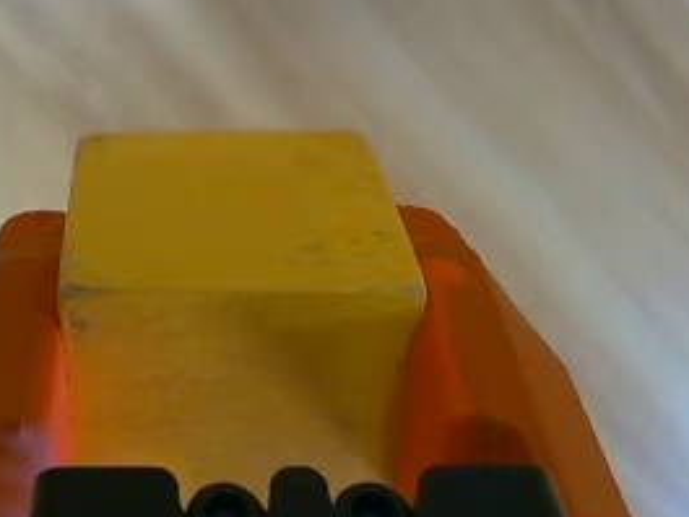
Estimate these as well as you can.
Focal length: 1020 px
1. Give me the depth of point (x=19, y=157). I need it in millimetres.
230 mm
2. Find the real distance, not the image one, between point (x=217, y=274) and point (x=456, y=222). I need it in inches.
5.4 in
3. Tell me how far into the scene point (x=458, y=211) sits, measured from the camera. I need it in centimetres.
24.9 cm
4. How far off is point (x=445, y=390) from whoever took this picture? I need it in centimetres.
11.2 cm
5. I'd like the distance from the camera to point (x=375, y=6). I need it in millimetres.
215 mm
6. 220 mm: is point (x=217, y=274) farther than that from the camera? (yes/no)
no
